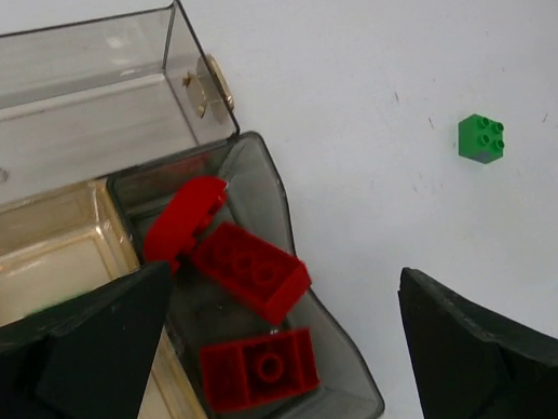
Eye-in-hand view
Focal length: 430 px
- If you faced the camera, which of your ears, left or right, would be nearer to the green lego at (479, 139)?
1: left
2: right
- 1
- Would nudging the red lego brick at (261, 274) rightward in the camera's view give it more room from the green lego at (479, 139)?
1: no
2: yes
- 1
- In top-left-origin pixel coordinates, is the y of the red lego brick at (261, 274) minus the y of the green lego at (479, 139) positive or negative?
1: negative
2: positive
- 2
